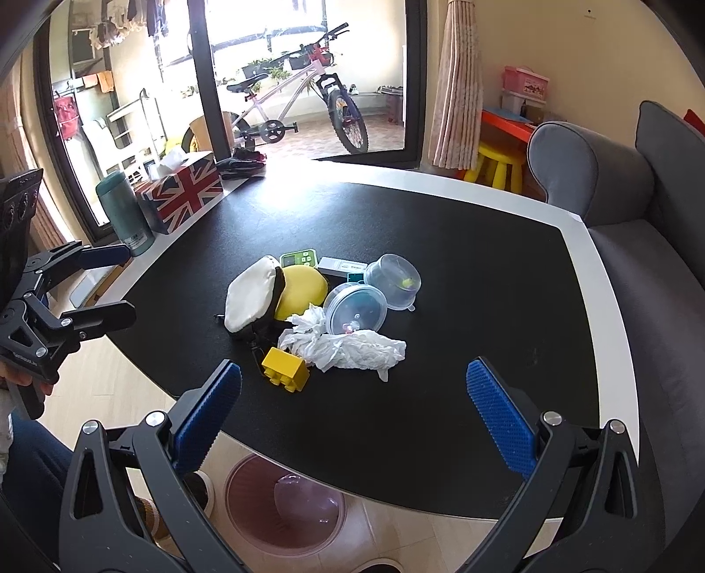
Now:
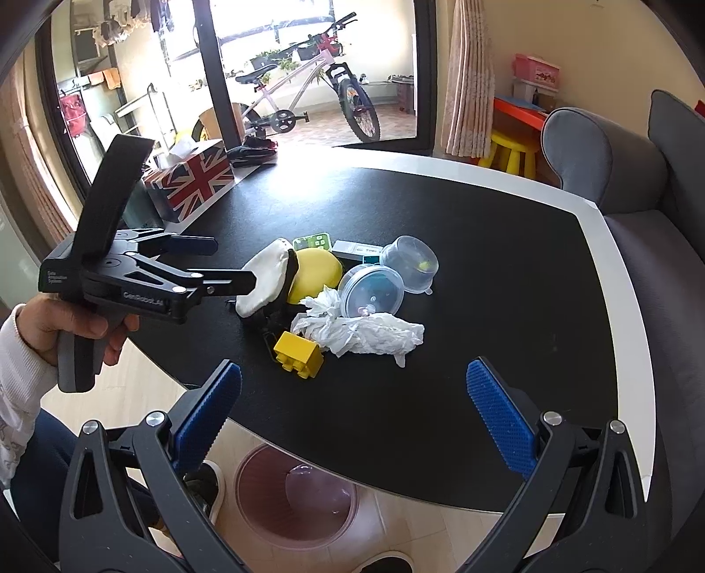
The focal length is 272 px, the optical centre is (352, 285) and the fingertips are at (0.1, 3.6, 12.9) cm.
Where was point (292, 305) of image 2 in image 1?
[279, 321]
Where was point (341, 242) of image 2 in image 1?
[327, 259]
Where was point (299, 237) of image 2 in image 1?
[286, 253]
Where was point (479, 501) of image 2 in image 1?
[467, 508]
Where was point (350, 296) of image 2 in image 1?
[334, 314]
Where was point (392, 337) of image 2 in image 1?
[375, 353]
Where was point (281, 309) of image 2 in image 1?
[269, 325]
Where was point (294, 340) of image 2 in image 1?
[281, 355]
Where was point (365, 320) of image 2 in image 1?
[349, 337]
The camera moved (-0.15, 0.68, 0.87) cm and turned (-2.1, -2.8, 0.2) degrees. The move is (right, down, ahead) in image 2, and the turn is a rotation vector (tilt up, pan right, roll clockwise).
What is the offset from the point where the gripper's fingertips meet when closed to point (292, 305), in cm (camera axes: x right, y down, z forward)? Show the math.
In image 1: (279, 321)
Lens distortion: small
Corrected for the turn = (279, 321) rotated by (2.1, 2.8, -0.2) degrees = (293, 311)
Shift in y = 311 - 305 = 6 px, too small to triangulate
Estimated depth ≈ 24.5 cm
Right of the camera = (x - centre x) · depth / focal length = (292 - 352) · 24.5 / 272 = -5.4 cm
Down from the camera = (y - centre y) · depth / focal length = (305 - 285) · 24.5 / 272 = 1.8 cm
From the fingertips = (right, down, depth) - fingertips = (-5.4, 1.8, 24.5) - (0.1, 3.6, 12.9) = (-5.5, -1.8, 11.6) cm
Between the fingers? no
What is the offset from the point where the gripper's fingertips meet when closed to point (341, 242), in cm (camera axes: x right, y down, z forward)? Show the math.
In image 1: (327, 259)
Lens distortion: small
Corrected for the turn = (327, 259) rotated by (2.1, 2.8, -0.2) degrees = (340, 249)
Shift in y = 249 - 242 = 7 px, too small to triangulate
Estimated depth ≈ 31.6 cm
Right of the camera = (x - centre x) · depth / focal length = (341 - 352) · 31.6 / 272 = -1.3 cm
Down from the camera = (y - centre y) · depth / focal length = (242 - 285) · 31.6 / 272 = -5.0 cm
From the fingertips = (right, down, depth) - fingertips = (-1.3, -5.0, 31.6) - (0.1, 3.6, 12.9) = (-1.4, -8.6, 18.7) cm
Between the fingers? no
